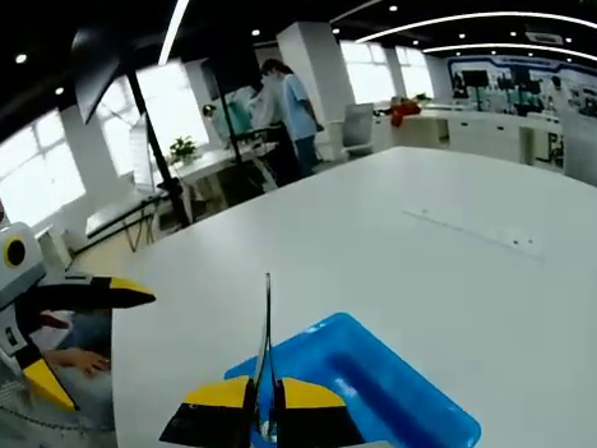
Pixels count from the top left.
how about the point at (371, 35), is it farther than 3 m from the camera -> yes
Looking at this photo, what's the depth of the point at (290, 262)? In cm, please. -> It's 42.7 cm away.
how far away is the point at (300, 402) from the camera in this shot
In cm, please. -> It's about 7.8 cm away.
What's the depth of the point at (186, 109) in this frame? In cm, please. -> About 371.1 cm.
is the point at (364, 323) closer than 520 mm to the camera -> yes
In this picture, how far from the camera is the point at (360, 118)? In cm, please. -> It's roughly 201.8 cm from the lens.
